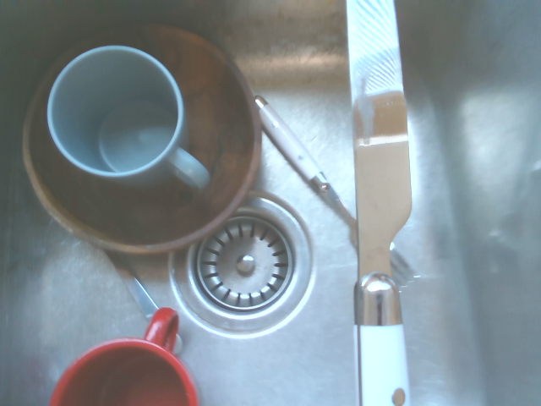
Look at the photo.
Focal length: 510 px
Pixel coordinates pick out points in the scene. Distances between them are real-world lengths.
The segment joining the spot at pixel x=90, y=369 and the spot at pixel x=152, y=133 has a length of 180 mm.
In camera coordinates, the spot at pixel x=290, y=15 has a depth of 424 mm.
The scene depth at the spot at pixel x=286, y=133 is 425 mm.
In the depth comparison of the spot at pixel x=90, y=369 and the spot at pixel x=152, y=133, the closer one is the spot at pixel x=90, y=369.
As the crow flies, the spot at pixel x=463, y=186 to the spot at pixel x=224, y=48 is 223 mm.
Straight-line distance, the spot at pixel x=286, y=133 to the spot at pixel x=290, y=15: 96 mm.
